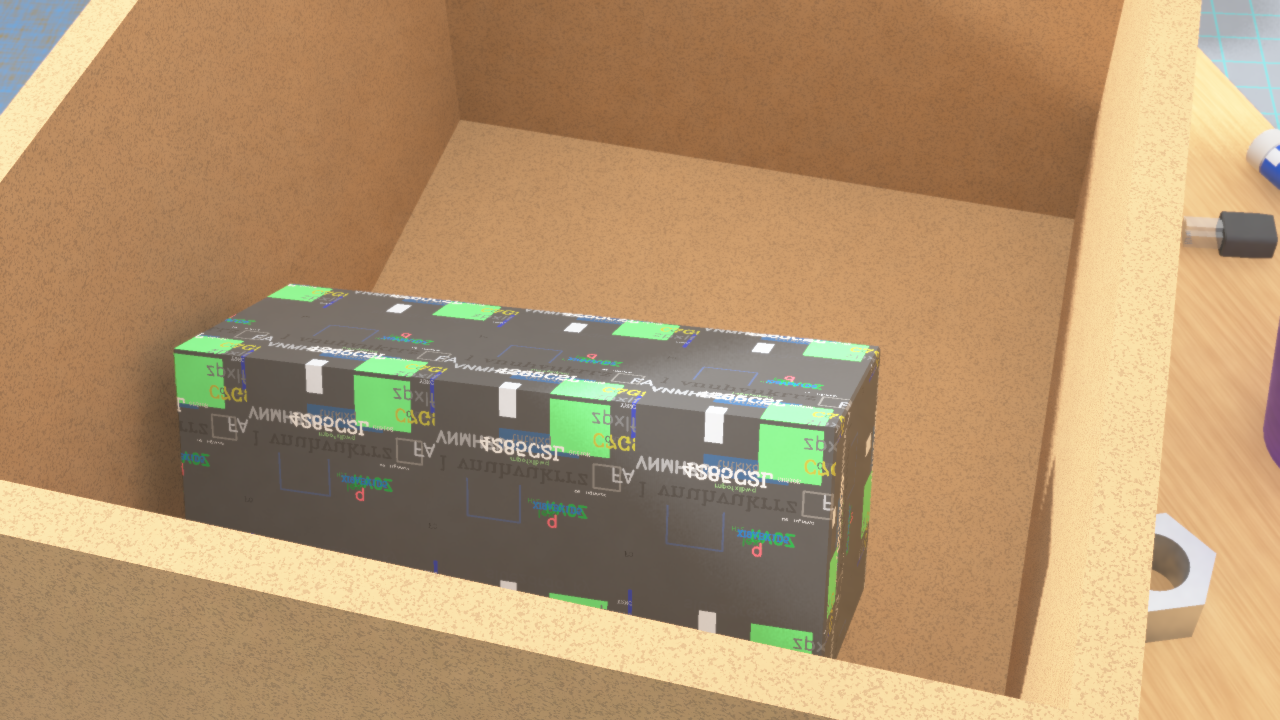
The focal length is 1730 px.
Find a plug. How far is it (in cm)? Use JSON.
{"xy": [1232, 234], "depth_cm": 70.8}
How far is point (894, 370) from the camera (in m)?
0.675
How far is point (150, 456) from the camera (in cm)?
54.3
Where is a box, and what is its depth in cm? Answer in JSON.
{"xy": [545, 454], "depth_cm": 48.9}
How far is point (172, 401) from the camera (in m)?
0.551
